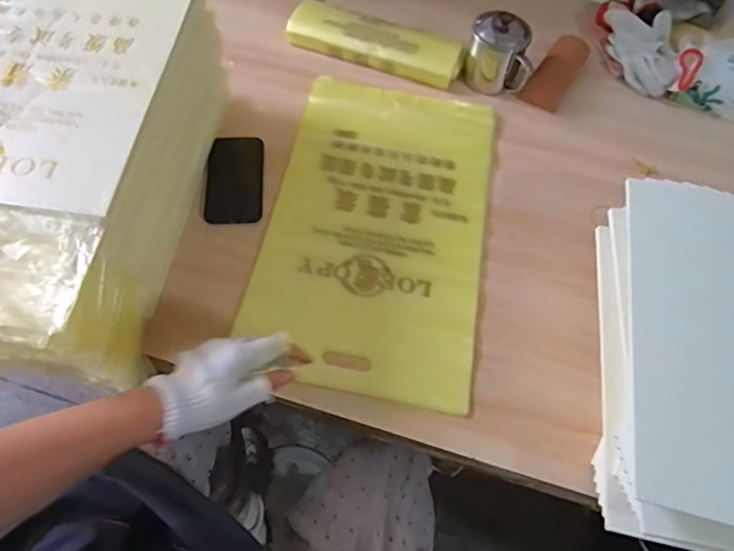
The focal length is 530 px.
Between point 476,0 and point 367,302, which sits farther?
point 476,0

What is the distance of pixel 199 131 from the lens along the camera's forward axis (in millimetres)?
721

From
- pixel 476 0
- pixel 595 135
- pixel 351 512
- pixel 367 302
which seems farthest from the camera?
pixel 476 0

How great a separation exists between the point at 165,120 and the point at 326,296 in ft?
0.93

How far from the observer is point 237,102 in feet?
2.75

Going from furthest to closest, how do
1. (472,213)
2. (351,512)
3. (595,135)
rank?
(595,135) > (472,213) > (351,512)

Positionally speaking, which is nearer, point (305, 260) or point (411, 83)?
point (305, 260)

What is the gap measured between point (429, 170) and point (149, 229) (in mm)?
423

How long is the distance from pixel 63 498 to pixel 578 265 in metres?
0.70

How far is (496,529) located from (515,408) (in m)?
0.97

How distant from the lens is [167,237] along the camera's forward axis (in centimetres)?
63.2

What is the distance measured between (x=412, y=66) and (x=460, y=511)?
114.8 centimetres

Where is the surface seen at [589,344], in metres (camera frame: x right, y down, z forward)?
(0.288, 0.090, 0.692)

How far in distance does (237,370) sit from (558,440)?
0.39 meters

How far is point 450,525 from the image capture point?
56.51 inches

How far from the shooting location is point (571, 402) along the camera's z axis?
0.64 meters

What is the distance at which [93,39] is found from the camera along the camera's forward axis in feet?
1.90

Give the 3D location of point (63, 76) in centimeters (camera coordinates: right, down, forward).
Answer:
(-32.2, -21.1, 55.3)

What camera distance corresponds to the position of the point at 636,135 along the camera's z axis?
0.93 m

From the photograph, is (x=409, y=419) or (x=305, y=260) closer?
(x=409, y=419)

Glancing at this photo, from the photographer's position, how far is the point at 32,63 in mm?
556

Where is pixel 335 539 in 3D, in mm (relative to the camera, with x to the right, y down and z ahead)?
(-35, 290, 581)

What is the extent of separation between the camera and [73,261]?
0.44 meters
